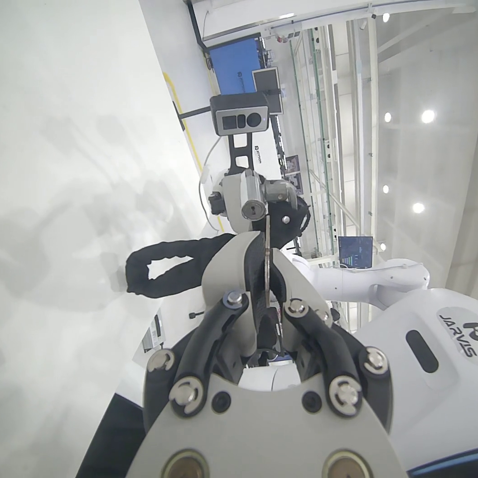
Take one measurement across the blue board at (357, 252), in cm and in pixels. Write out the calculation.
Physical span ≈ 56.8 cm
Edge pixels: (339, 252), (372, 252)
Apparent span = 372 - 339 = 33 px
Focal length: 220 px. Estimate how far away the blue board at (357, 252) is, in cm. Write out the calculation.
Distance = focal length × physical span / apparent span = 220 × 56.8 / 33 = 378.7 cm
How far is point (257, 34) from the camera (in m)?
3.03
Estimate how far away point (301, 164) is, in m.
5.03
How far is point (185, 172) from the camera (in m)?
0.55
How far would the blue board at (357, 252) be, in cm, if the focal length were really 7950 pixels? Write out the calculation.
Distance = focal length × physical span / apparent span = 7950 × 56.8 / 33 = 13683.6 cm
